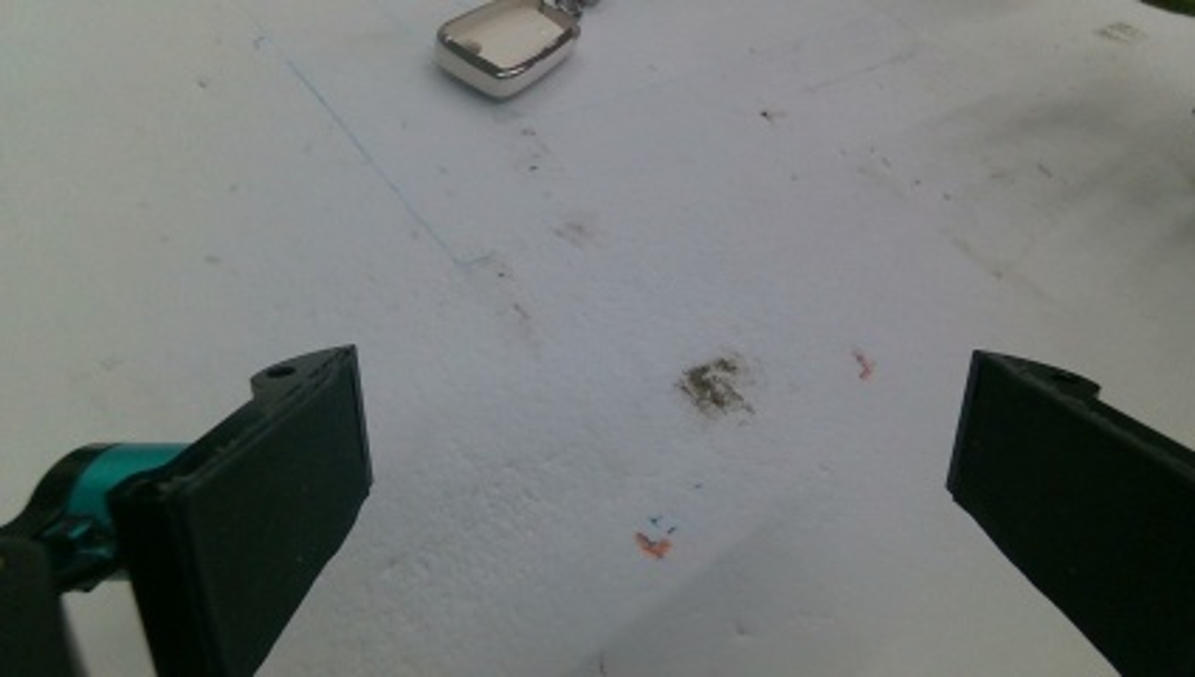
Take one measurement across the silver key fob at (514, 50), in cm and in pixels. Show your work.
Real size ≈ 5.8 cm
Edges: (438, 50), (570, 50)
Size in the image = 570 - 438 = 132 px
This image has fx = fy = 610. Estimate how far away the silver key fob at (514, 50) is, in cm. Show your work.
Distance = focal length · real size / size in the image = 610 · 5.8 / 132 = 26.8 cm
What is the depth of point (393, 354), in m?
0.18
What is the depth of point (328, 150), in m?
0.22
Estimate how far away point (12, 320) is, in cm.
16.2
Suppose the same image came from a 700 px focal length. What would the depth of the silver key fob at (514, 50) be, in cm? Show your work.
Distance = focal length · real size / size in the image = 700 · 5.8 / 132 = 30.8 cm
